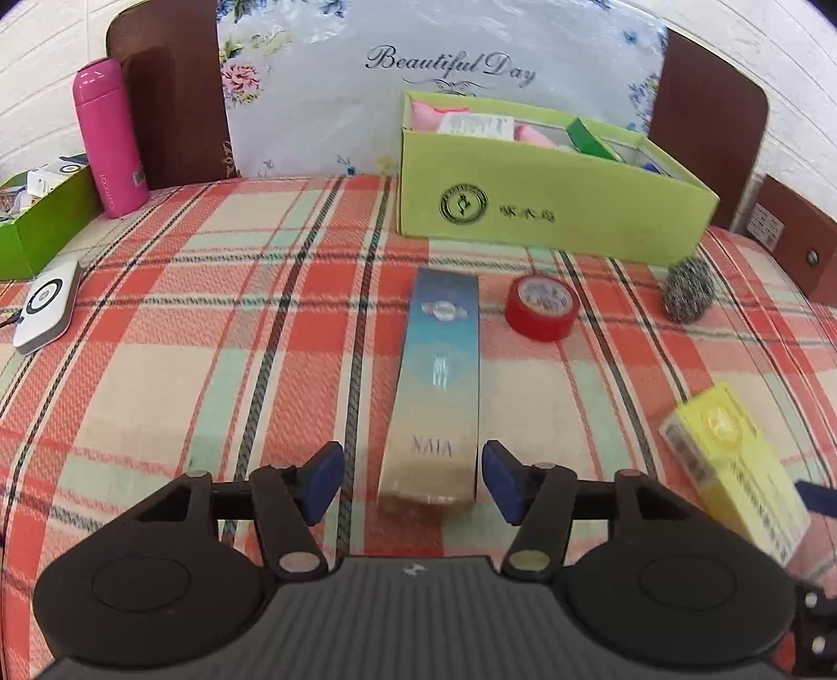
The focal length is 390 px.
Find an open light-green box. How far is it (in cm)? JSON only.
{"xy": [544, 210], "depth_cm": 27.3}
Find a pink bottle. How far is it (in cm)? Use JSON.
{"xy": [110, 139], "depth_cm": 28.0}
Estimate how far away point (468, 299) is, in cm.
22.1
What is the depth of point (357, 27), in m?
0.279
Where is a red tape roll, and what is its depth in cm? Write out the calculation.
Pixel: (542, 307)
Endpoints: (508, 291), (573, 324)
Size in pixels = √((573 − 508)² + (324 − 291)²) = 73 px
Physical size ≈ 4.5 cm
Depth = focal length × physical size / size in pixels = 390 × 4.5 / 73 = 24.0 cm
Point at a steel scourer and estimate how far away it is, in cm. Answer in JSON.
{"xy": [688, 291], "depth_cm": 24.6}
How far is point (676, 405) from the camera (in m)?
0.203
